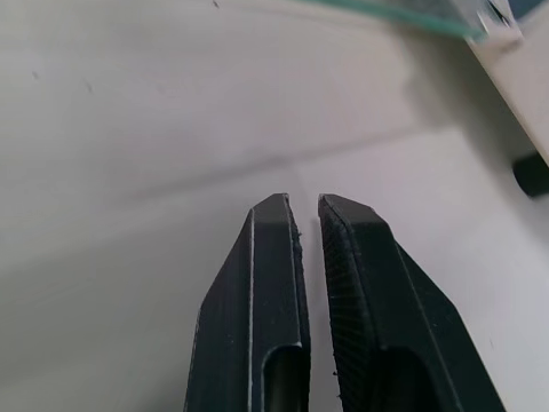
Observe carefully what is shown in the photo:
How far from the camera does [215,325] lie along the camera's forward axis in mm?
64

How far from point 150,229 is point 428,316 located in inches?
2.15

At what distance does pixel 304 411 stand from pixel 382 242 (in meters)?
0.03

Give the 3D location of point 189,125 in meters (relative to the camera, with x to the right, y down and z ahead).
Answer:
(-0.021, -0.020, 0.107)

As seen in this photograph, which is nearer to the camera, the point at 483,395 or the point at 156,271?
the point at 483,395

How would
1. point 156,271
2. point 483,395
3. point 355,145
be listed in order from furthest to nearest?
1. point 355,145
2. point 156,271
3. point 483,395

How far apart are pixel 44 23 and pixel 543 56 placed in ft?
0.46

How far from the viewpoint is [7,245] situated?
0.249ft

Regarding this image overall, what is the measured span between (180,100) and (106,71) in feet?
0.06

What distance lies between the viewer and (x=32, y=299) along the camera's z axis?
75 mm

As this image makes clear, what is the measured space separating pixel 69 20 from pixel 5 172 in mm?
43

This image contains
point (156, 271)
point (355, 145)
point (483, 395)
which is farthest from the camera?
point (355, 145)

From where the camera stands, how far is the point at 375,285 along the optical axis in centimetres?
6.8

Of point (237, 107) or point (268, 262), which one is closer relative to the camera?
point (268, 262)

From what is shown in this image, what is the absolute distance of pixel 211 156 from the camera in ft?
0.35

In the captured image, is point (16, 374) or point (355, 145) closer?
point (16, 374)

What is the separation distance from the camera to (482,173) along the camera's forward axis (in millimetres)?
178

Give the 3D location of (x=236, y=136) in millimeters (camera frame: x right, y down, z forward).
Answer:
(-10, -18, 113)

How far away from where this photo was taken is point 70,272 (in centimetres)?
8.0

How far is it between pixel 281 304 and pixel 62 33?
0.264 ft

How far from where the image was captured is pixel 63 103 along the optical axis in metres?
0.09

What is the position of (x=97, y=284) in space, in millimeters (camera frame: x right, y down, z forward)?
(-33, 15, 82)

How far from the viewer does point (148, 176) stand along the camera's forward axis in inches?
3.80
